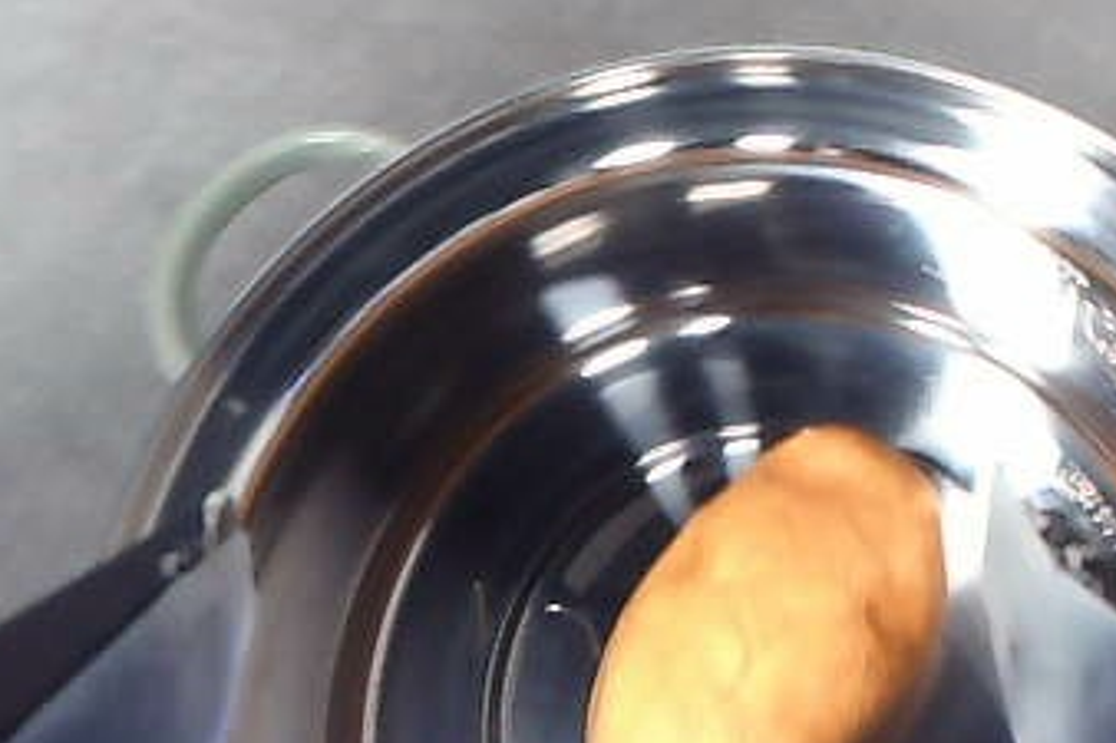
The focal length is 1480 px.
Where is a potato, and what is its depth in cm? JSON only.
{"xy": [770, 638], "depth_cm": 28.5}
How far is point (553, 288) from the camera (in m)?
0.334
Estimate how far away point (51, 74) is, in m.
0.518
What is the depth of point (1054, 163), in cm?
27.7
